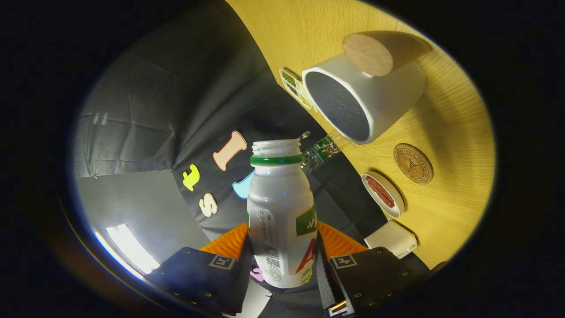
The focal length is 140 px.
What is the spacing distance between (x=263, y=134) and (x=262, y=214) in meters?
0.780

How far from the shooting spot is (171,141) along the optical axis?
2.573 feet

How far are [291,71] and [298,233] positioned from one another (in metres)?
0.452

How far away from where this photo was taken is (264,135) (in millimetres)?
820

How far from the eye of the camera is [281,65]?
36.5cm

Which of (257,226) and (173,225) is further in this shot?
(173,225)

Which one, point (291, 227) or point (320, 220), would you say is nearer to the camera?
point (291, 227)

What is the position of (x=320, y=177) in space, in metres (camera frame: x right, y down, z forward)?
(0.174, 0.077, 0.729)

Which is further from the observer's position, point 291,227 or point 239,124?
point 239,124

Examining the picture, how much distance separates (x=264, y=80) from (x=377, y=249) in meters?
0.959

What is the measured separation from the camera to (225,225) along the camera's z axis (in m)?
0.948

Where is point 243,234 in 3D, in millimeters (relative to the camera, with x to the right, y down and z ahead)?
(-36, 67, 105)

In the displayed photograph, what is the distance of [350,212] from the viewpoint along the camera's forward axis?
678 millimetres

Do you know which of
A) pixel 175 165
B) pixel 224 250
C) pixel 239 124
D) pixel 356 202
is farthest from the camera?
pixel 175 165

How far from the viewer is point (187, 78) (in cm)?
49.3

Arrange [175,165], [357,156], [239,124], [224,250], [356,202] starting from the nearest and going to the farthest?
1. [224,250]
2. [357,156]
3. [356,202]
4. [239,124]
5. [175,165]

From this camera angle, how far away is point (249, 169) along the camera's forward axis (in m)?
0.856

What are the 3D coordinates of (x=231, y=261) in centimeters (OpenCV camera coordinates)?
(-3.3, 6.6, 6.2)

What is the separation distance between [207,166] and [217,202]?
1.049 feet

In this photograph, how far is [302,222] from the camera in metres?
0.091

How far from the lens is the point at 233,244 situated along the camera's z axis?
0.088 meters

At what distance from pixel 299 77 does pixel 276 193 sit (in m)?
0.390

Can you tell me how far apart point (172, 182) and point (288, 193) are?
1.471 m
